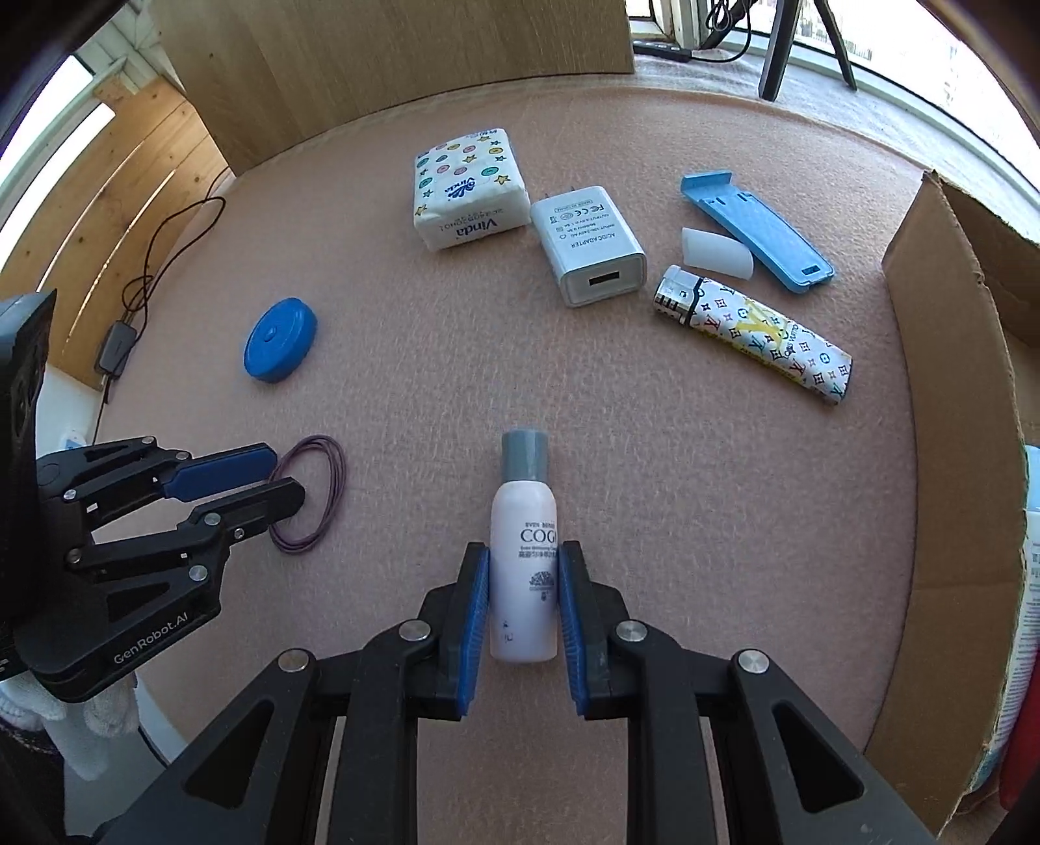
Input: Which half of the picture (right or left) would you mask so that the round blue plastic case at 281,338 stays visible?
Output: Right.
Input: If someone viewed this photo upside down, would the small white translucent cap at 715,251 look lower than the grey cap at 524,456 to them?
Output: Yes.
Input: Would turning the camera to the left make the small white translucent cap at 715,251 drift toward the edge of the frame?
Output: Yes.
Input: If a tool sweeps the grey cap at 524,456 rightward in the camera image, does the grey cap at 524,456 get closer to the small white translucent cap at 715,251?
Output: Yes.
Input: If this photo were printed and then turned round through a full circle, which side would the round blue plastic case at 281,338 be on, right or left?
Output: Left.
